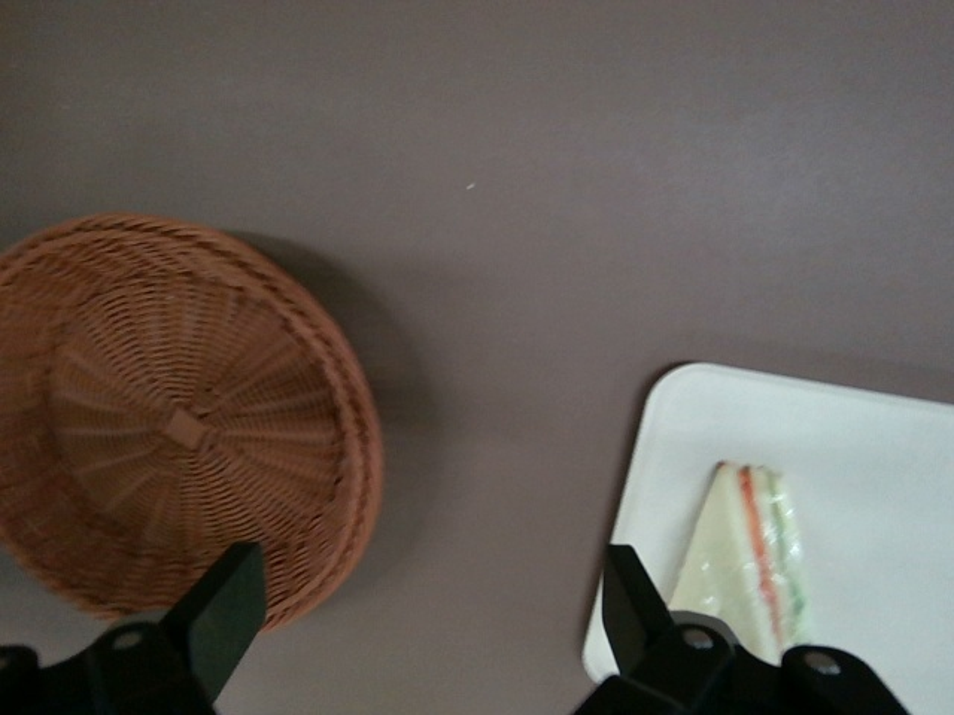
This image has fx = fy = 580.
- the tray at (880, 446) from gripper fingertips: 36.3 cm
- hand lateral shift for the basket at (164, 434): 21.0 cm left
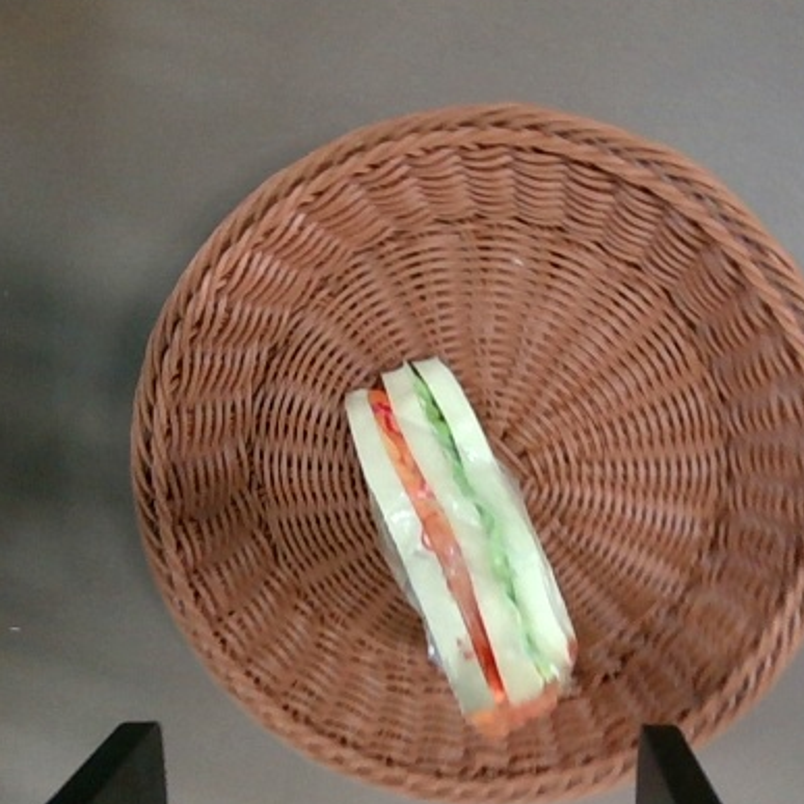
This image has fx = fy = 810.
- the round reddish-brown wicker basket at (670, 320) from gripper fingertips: 24.1 cm
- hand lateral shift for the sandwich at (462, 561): 1.1 cm right
